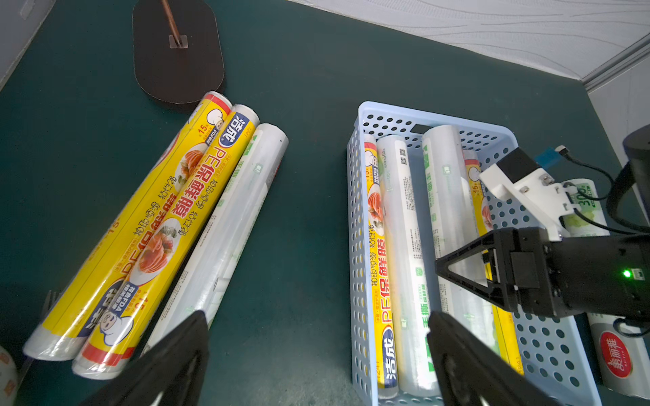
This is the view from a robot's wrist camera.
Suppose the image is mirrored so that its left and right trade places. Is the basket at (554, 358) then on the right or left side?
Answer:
left
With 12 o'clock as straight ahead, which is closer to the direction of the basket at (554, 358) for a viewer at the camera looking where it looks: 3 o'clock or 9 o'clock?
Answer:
3 o'clock
